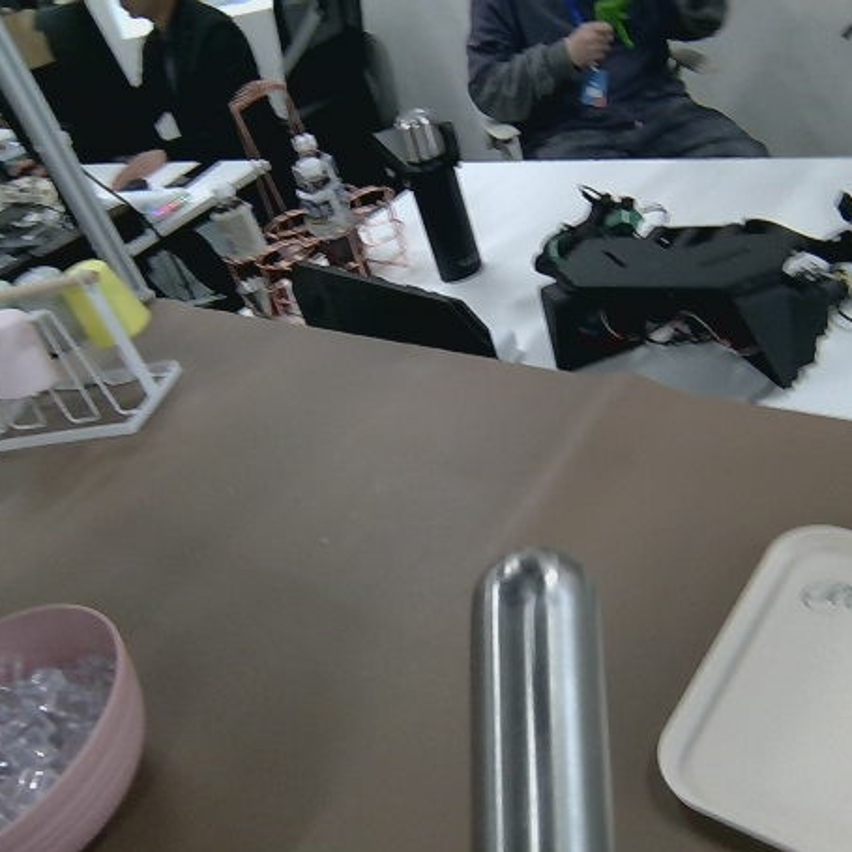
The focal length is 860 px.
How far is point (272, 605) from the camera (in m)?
0.76
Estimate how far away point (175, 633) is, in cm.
75.8
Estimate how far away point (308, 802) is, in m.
0.57
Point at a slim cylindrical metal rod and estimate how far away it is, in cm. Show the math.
Position in the image: (543, 781)
Endpoints: (474, 724), (606, 723)
Apparent size = sqrt((606 - 474)^2 + (724 - 723)^2) = 132 px
Actual size ≈ 2.0 cm
Depth = focal length * actual size / apparent size = 860 * 2.0 / 132 = 13.0 cm
